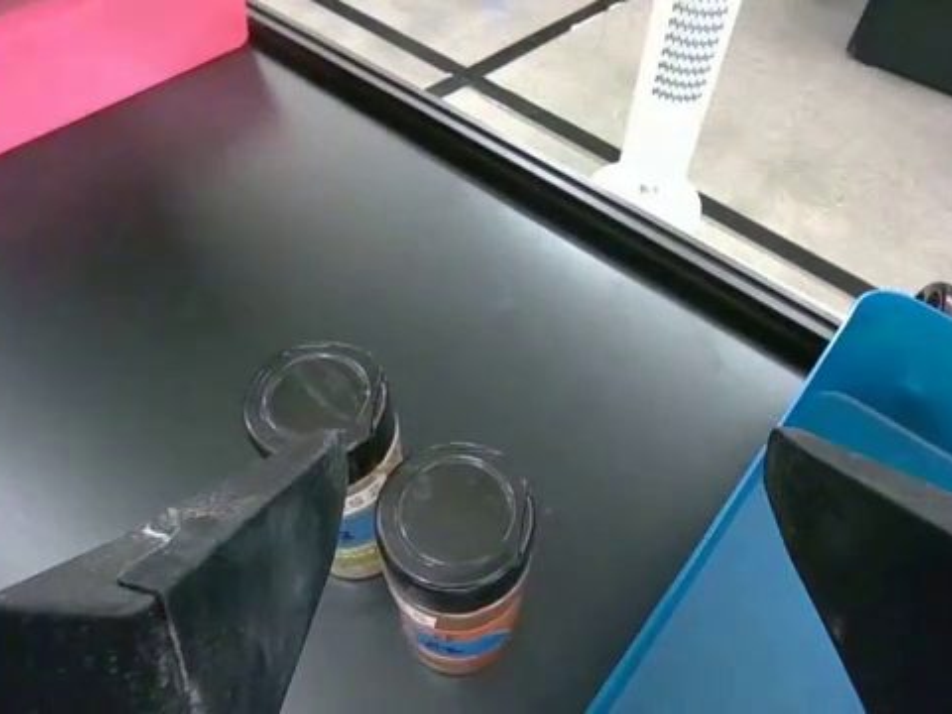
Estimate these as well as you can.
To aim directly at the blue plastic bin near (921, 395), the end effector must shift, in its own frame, down.
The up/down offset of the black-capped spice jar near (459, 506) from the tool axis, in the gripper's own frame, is 4.5 cm down.
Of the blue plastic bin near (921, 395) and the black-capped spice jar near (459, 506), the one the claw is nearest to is the black-capped spice jar.
